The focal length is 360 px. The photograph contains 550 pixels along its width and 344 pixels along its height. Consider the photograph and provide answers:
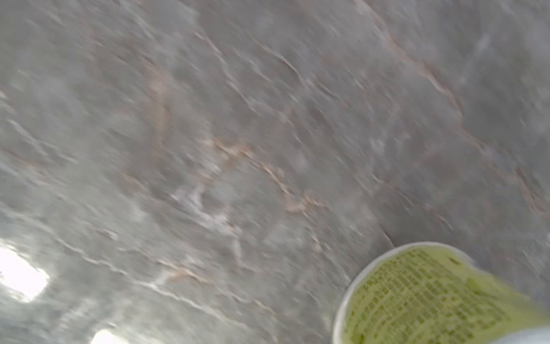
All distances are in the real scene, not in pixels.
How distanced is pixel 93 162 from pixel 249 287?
7.0 cm

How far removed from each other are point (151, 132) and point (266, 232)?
0.175 ft

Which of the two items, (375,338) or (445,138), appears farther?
(445,138)

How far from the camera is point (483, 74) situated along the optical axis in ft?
0.462

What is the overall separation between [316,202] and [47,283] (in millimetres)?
99

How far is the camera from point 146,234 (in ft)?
0.437

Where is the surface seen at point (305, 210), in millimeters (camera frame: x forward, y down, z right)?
(140, 14, 12)

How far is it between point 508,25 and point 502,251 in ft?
0.294

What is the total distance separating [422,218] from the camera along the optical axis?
0.486 feet

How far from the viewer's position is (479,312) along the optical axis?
0.104 meters

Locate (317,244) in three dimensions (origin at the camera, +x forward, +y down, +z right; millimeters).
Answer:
(144, 27, 18)

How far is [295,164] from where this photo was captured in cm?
13.7

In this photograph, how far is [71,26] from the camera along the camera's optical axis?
0.389 ft

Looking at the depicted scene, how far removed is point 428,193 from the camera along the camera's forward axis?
147 mm

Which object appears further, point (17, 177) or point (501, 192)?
point (501, 192)

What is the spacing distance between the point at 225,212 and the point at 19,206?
6.7 centimetres

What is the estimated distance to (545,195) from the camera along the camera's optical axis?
6.11 inches

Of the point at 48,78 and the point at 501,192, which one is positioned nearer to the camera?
the point at 48,78

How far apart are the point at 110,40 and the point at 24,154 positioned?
0.147 feet

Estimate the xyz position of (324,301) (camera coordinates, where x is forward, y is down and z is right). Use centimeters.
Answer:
(14.9, 5.0, 2.1)

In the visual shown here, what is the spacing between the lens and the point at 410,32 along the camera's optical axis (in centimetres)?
13.4
